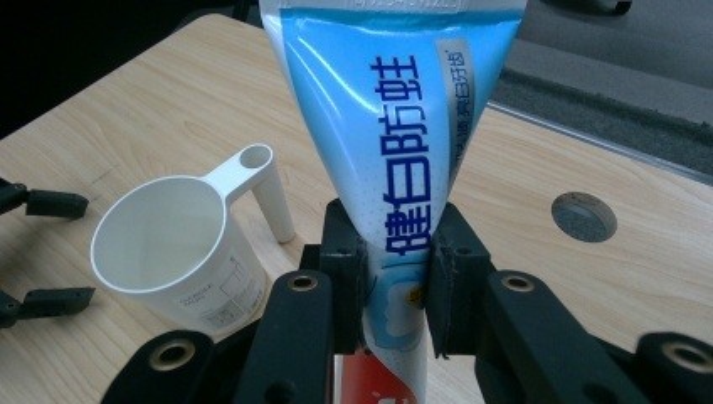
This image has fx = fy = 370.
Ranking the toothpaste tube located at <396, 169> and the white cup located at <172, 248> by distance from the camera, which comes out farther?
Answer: the white cup
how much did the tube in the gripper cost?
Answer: i can't tell what it cost from a photo.
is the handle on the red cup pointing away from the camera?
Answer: the cup with the handle is actually white, not red.
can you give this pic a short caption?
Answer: gripper holding a toothpaste tube over a desk
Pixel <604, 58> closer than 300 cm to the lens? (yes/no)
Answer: yes
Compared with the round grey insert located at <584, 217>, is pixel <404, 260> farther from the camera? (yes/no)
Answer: no
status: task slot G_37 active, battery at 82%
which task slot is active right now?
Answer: the active task slot is G_37.
